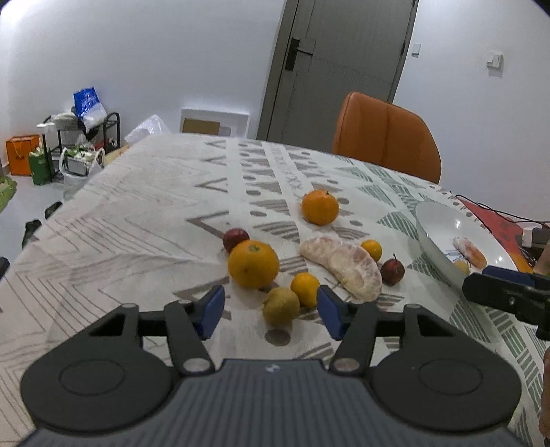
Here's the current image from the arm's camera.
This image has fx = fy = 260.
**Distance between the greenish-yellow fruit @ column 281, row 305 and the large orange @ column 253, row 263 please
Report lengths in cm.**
3.8cm

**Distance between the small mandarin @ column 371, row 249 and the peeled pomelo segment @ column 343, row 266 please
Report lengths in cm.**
4.4cm

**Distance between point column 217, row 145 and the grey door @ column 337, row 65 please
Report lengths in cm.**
142.7cm

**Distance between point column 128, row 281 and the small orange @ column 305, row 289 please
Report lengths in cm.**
13.8cm

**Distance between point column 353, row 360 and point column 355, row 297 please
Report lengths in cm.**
16.0cm

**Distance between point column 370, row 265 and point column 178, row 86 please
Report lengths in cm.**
166.7cm

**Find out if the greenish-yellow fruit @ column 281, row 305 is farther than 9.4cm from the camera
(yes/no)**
Yes

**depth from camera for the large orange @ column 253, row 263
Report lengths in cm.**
18.5cm

